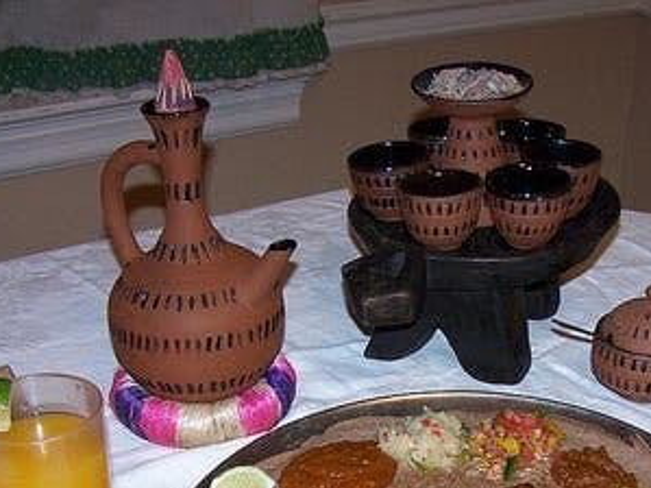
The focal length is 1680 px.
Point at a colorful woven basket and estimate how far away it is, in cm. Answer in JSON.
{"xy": [205, 415], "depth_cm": 125.3}
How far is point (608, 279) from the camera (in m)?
1.517
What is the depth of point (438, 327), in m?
1.384
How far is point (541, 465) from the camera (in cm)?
123.0
